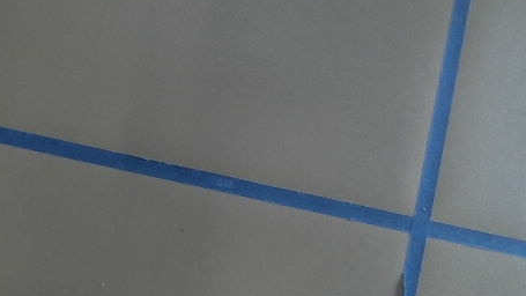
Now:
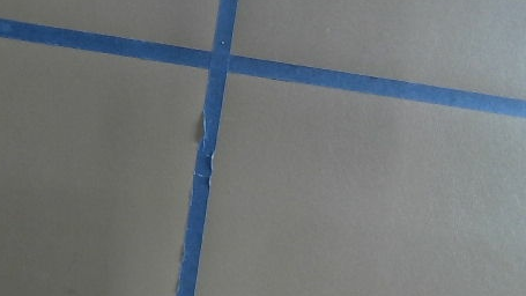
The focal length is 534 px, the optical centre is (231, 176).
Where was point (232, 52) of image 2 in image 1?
[433, 218]
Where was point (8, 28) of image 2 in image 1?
[231, 185]
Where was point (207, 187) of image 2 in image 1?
out of view
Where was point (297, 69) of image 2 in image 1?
[493, 238]
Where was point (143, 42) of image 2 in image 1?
[351, 204]
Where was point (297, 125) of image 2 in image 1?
[491, 292]
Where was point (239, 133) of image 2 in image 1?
out of view
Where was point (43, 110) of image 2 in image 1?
[256, 262]
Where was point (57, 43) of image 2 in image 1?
[273, 201]
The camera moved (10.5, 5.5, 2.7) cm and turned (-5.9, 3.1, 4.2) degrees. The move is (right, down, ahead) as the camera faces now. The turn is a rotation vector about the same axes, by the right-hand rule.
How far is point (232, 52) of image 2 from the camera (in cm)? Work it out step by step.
In image 1: (433, 218)
Lens distortion: small
With the camera's turn undone = (433, 218) rotated by (5.9, -3.1, -4.2) degrees = (401, 149)
Shift in x = 401 - 232 = 169 px
Pixels from centre = 401 - 231 = 170 px
Depth = (focal length * move right - pixels from centre * move ahead) / shift = (534 * 10.5 - 170 * 2.7) / 169 = (5607 - 459) / 169 = 5148 / 169 = 30.5 cm
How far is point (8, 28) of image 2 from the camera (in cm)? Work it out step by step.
In image 1: (231, 185)
Lens distortion: small
With the camera's turn undone = (231, 185) rotated by (5.9, -3.1, -4.2) degrees = (201, 131)
Shift in x = 201 - 8 = 193 px
Pixels from centre = 201 - 231 = -30 px
Depth = (focal length * move right - pixels from centre * move ahead) / shift = (534 * 10.5 - (-30) * 2.7) / 193 = (5607 - (-81)) / 193 = 5688 / 193 = 29.5 cm
